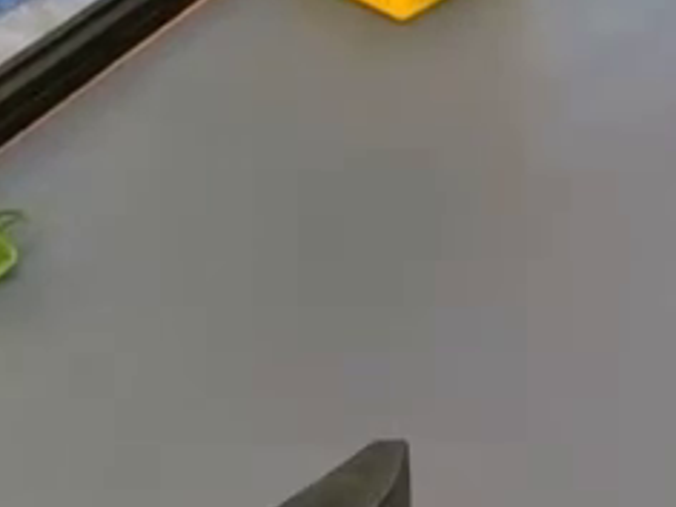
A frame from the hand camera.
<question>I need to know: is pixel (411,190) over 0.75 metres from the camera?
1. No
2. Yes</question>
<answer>1</answer>
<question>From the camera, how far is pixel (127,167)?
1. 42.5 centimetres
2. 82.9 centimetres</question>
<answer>1</answer>
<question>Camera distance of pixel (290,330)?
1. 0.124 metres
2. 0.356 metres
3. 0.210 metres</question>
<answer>2</answer>
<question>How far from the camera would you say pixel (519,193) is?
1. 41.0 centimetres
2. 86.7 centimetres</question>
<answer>1</answer>
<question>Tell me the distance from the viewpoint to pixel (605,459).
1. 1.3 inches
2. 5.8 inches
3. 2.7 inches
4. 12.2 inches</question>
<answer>4</answer>
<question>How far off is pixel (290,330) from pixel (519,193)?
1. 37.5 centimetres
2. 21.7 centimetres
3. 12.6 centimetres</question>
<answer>3</answer>
